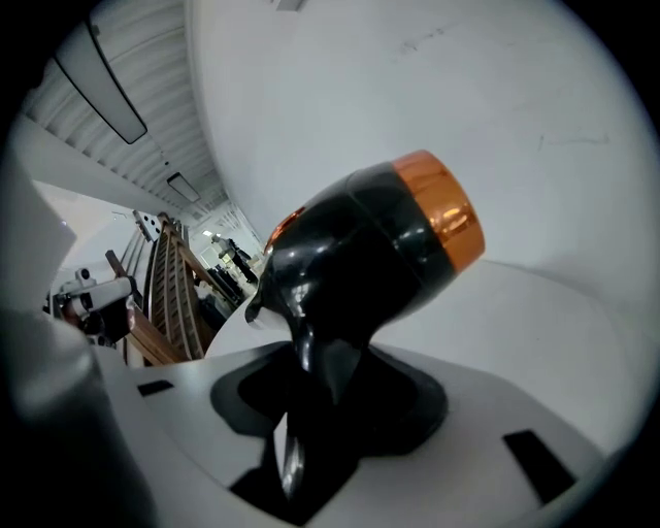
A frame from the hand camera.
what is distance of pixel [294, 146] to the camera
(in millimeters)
From the viewpoint of this photo, pixel [294, 146] is 370 millimeters away.
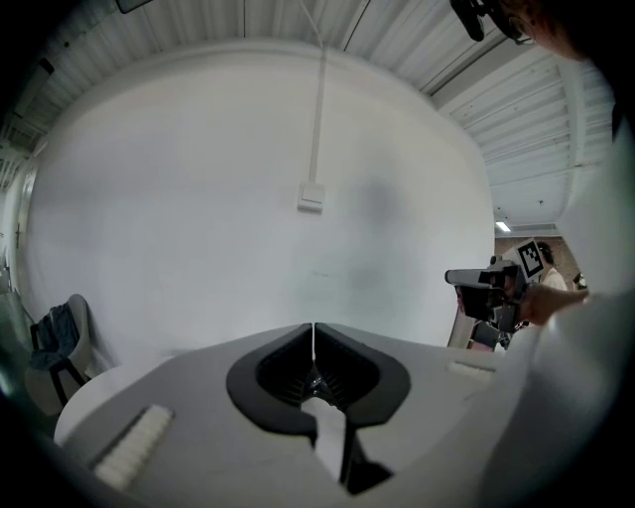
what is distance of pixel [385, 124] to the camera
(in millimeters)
From the viewpoint of this photo, pixel [385, 124] is 595 millimeters away.
